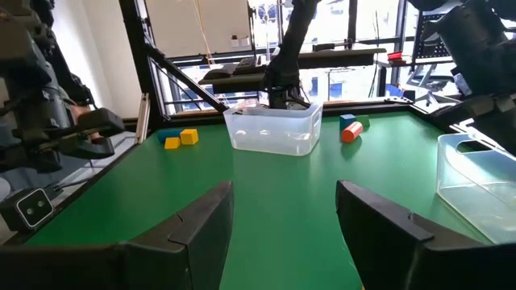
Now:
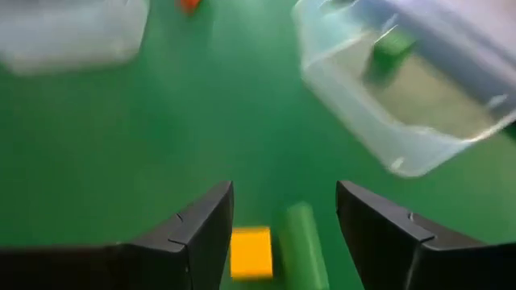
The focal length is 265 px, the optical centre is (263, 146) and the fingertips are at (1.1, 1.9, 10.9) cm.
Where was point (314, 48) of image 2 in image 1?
[451, 177]
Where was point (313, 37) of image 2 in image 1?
[452, 166]
